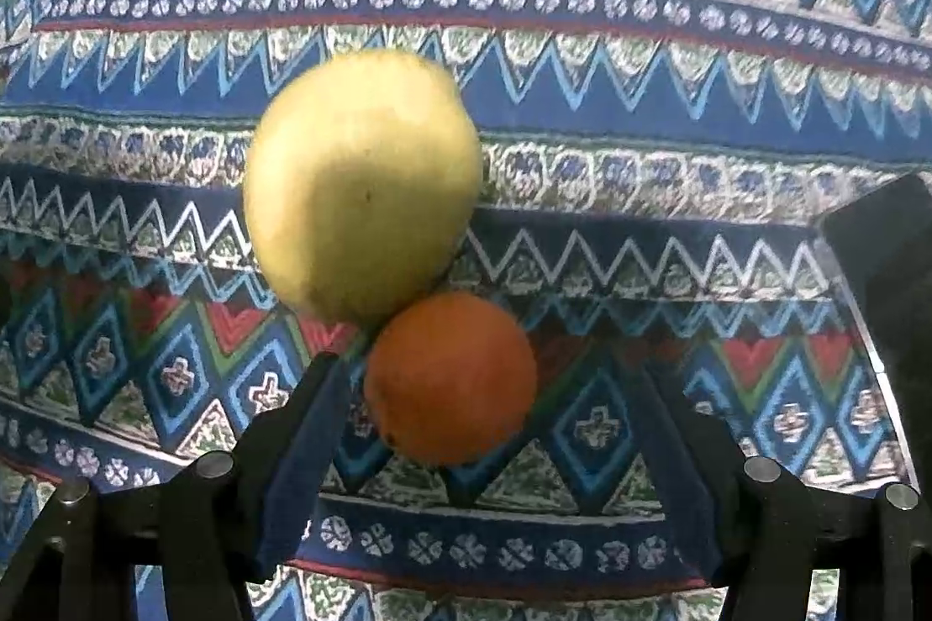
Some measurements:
Query: If the robot collected items in top-down order as shown in the photo, which of the small orange near (449,386) or the big yellow fruit near (360,193) would be collected earlier?
Result: the big yellow fruit
Query: Cropping slivers off the image's lower edge, which object is lost sooner, the big yellow fruit near (360,193) or the small orange near (449,386)?
Result: the small orange
